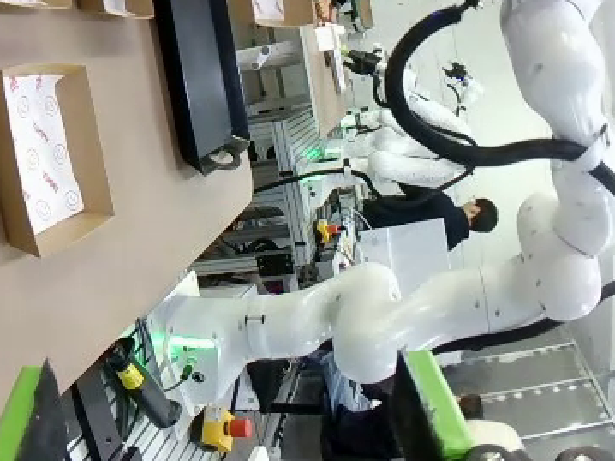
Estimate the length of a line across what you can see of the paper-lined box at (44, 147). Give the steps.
Physical size ≈ 15.5 cm
Edges: (28, 65), (64, 245)
Apparent size = √((64 - 28)² + (245 - 65)²) = 184 px
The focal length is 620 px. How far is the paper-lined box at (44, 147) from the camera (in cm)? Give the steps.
Distance from the camera = focal length × physical size / apparent size = 620 × 15.5 / 184 = 52.2 cm
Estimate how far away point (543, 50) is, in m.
0.549
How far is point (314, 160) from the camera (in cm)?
272.1
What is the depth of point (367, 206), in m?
2.942
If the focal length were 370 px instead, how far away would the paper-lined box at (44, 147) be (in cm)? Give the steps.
Distance from the camera = focal length × physical size / apparent size = 370 × 15.5 / 184 = 31.2 cm
